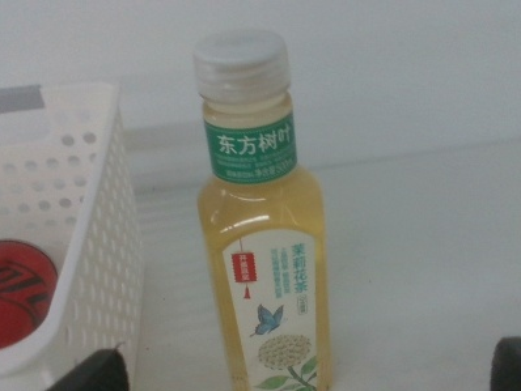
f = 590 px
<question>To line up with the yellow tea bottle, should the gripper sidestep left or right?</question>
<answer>Left</answer>
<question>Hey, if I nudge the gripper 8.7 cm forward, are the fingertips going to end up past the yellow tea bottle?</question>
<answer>No</answer>
